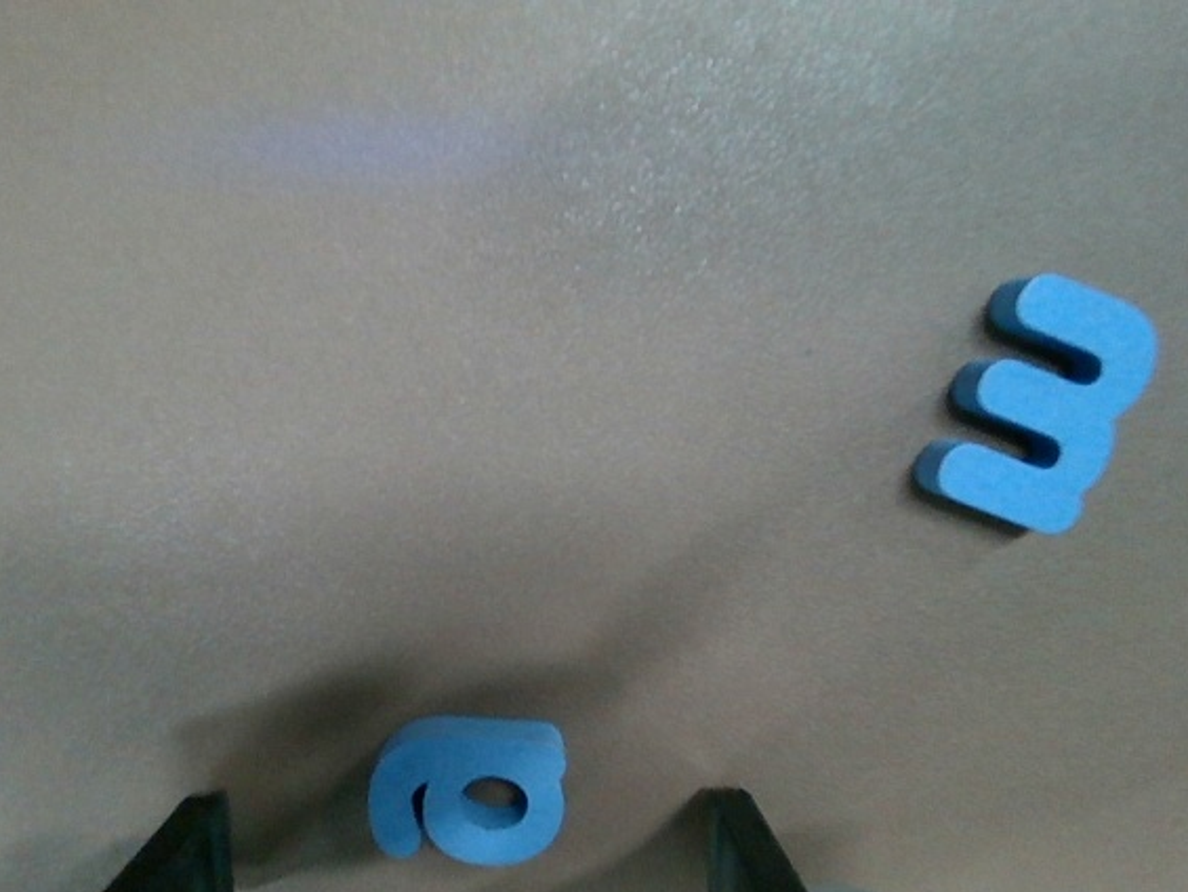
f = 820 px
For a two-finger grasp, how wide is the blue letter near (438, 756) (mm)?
I'd say 31 mm.
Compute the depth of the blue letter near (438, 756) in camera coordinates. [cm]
Its depth is about 13.3 cm.
